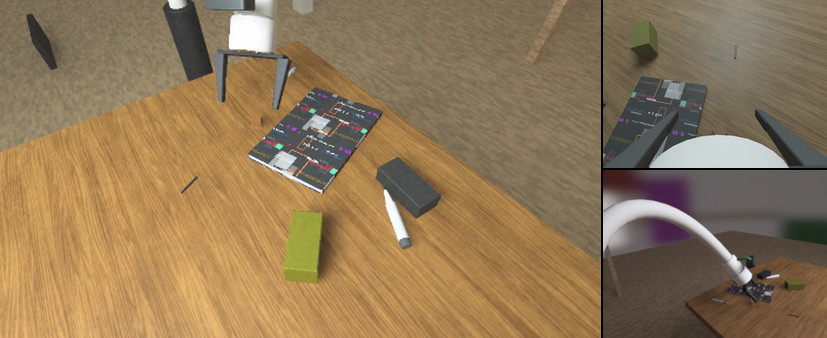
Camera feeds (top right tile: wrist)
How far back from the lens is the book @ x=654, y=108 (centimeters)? ~20.9 cm
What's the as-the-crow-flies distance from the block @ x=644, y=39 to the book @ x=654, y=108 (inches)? ~6.2 in
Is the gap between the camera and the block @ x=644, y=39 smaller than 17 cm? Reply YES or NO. NO
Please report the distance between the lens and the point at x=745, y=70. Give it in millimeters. ~234 mm
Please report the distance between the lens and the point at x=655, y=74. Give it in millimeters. ~254 mm
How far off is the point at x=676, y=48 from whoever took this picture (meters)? ~0.281 m
